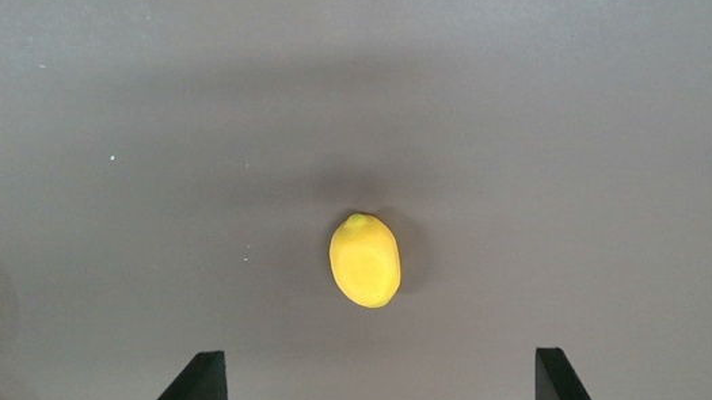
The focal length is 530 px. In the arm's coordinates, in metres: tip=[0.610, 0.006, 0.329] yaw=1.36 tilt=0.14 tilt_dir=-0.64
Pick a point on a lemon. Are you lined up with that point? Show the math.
Lemon: pixel (365, 256)
Spot straight below the gripper: (421, 144)
Error right in the image ≈ -0.047 m
Error up in the image ≈ -0.089 m
Image right, in the arm's axes = (cos(yaw), sin(yaw)) = (cos(1.36), sin(1.36)) = (0.209, 0.978)
Image up, in the arm's axes = (-sin(yaw), cos(yaw)) = (-0.978, 0.209)
Move = error right × image right + error up × image up = -0.047 × (0.209, 0.978) + (-0.089) × (-0.978, 0.209) = (0.077, -0.065) m
New position = tip + move = (0.610, 0.006) + (0.077, -0.065) = (0.687, -0.059) m
Distance to move = √(0.077² + (-0.065)²) = 0.101 m
Lined up (within 0.02 m)? 0.101 ≥ 0.02, so no
